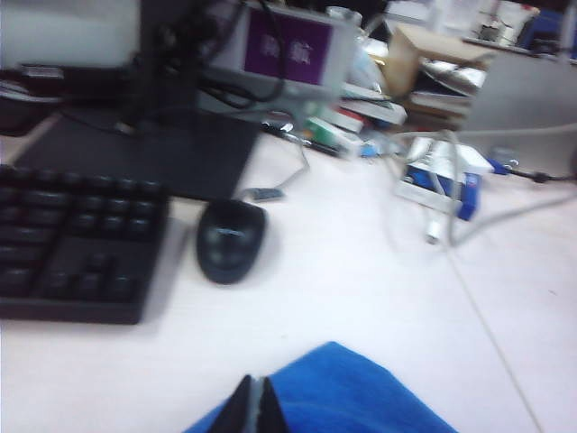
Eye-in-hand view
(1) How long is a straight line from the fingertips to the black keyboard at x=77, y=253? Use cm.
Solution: roughly 25.5 centimetres
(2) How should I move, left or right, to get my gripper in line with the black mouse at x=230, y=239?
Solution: Hmm, left.
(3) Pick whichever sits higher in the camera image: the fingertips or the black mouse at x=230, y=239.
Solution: The black mouse at x=230, y=239 is higher in the camera image.
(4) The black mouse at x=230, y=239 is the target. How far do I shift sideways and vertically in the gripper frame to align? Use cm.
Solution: It's 4.7 centimetres to the left and 10.0 centimetres down.
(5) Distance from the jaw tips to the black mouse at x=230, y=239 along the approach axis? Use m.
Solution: Around 0.221 metres to go.
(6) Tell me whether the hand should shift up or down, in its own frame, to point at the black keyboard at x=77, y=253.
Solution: Go down.
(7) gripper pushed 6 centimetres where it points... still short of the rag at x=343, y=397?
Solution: yes
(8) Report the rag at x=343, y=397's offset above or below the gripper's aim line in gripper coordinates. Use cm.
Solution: In the gripper frame, the vertical correction needed to align with the rag at x=343, y=397 is 12.8 centimetres down.
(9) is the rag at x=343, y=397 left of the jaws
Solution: no
